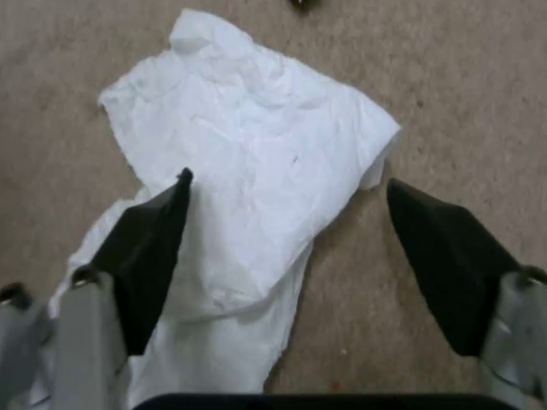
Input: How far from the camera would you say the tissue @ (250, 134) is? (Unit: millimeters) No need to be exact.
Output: 142 mm
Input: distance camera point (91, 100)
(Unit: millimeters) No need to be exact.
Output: 156 mm
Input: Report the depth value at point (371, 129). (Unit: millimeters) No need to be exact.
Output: 137 mm
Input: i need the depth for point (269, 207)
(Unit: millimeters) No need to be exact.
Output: 128 mm
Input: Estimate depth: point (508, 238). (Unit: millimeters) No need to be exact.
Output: 154 mm
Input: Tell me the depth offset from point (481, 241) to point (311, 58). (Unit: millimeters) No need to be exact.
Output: 83 mm
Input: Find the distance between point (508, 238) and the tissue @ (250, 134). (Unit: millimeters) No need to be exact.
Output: 138 mm
